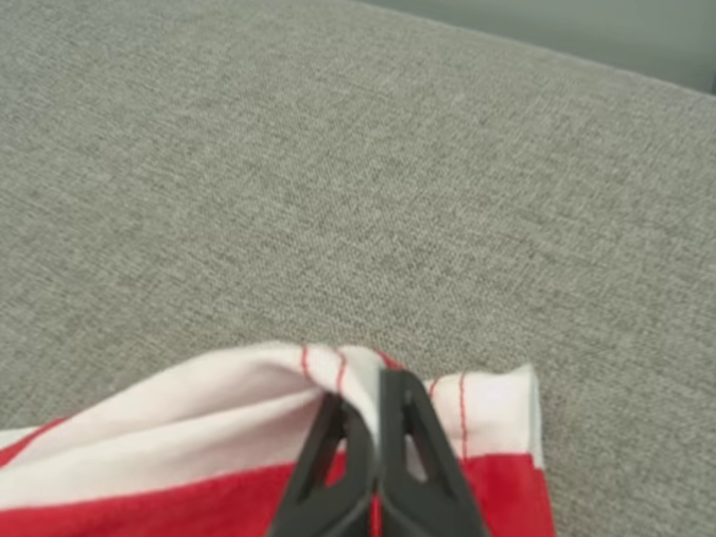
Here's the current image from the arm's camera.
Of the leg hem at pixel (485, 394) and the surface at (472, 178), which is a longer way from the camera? the surface at (472, 178)
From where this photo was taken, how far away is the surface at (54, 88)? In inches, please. 7.8 inches
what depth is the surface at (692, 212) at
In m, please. 0.154 metres
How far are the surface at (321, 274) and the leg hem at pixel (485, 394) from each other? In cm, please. 4.5 centimetres
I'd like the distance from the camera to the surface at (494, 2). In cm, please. 51.4 centimetres
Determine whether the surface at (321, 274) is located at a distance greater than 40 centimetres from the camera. no
